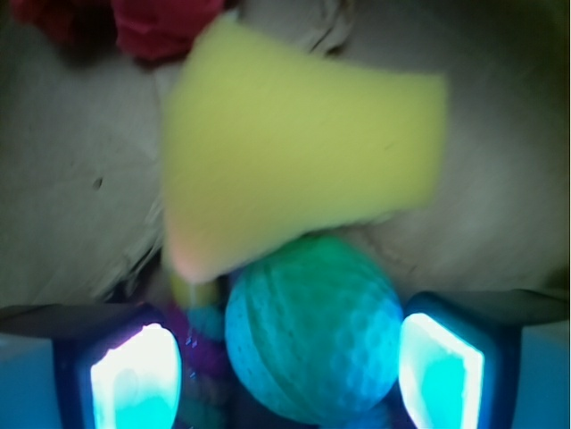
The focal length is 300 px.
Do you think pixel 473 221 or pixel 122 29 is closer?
pixel 122 29

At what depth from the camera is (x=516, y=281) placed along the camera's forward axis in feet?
0.275

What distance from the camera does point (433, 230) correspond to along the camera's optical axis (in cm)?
8.3

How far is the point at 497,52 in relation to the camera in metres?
0.075

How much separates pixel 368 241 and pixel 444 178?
0.029 meters

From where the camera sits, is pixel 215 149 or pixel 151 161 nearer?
pixel 215 149

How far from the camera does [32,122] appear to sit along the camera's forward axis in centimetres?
7.9

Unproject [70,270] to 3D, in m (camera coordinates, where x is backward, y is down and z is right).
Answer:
(-0.080, 0.015, -0.057)

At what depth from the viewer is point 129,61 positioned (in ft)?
0.260

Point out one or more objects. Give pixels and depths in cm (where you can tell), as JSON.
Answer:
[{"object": "small mint-green dimpled ball", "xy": [312, 335]}, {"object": "yellow foam sponge wedge", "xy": [294, 161], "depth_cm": 5.1}, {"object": "red crumpled paper wad", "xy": [153, 27], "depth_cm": 6.3}]

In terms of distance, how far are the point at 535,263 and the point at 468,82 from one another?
0.190 feet

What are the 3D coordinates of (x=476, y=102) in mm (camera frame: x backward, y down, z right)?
(-80, -33, 59)

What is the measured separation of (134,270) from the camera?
0.241ft

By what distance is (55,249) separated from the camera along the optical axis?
3.14 inches

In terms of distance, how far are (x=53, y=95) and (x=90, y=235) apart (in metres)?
0.042

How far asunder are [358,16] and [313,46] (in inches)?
0.65

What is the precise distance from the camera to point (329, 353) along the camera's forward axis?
0.191 ft
